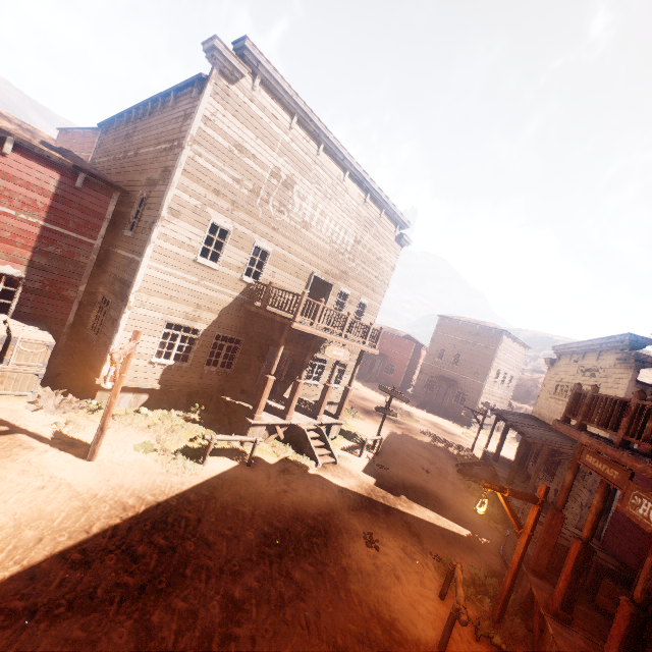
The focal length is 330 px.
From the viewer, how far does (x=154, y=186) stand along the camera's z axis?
1116 cm

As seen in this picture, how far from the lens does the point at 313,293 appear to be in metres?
18.0

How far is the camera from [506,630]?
7.41 metres

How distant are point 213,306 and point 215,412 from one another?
14.3ft

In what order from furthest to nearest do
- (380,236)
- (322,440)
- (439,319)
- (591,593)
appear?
(439,319)
(380,236)
(322,440)
(591,593)

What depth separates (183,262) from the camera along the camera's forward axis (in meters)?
11.2

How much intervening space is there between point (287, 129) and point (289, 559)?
14.0m

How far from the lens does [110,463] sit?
816 centimetres

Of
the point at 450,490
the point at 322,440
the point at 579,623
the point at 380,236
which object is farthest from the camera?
the point at 380,236

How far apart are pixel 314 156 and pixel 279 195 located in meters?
2.53

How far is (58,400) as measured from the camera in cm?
962

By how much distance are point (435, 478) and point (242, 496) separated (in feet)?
34.9

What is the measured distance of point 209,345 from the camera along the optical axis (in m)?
12.8

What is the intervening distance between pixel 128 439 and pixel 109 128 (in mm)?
16442

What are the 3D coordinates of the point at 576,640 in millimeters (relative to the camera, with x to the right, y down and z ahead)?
(4909, 6168, 6398)

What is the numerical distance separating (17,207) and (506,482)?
72.0ft

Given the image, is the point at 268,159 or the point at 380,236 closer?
the point at 268,159

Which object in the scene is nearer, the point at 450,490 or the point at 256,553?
the point at 256,553

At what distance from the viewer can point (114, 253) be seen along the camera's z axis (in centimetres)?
1209

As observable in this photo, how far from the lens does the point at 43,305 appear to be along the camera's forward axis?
11.1 m

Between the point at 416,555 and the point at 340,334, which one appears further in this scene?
the point at 340,334

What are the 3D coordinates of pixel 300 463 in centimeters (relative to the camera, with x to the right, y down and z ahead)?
(-95, 500, 1189)

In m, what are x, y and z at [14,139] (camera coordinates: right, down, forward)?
(-9.05, -5.44, 9.48)
